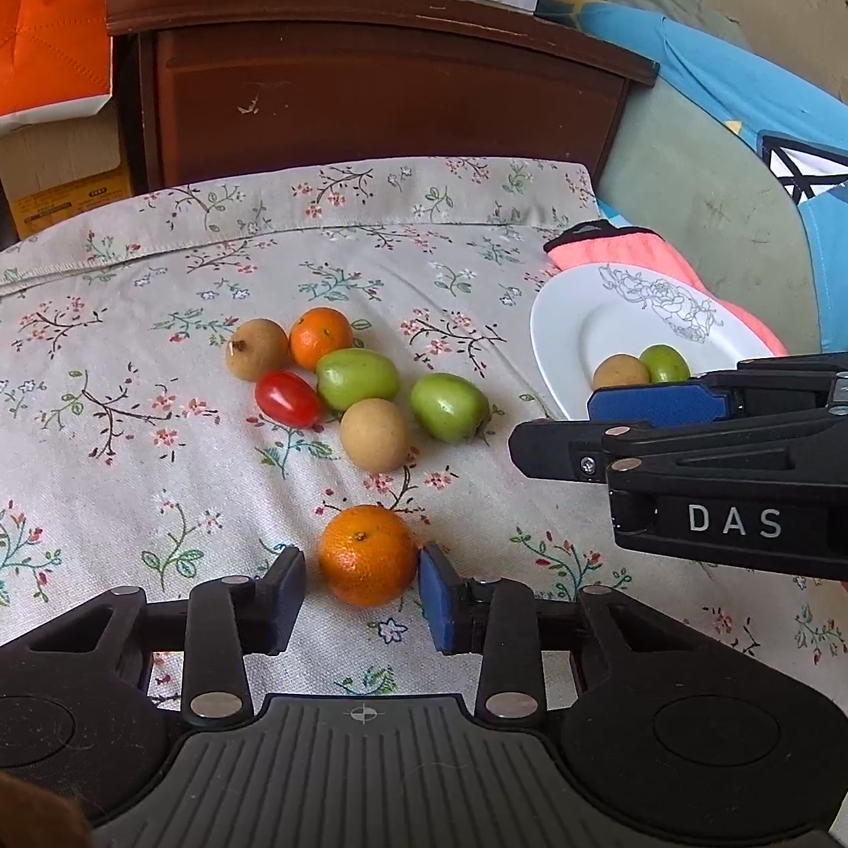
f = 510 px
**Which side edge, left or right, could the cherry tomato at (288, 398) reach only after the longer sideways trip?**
Right.

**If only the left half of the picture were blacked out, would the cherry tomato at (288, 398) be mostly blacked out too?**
Yes.

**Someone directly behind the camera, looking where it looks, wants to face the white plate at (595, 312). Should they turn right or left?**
Right.

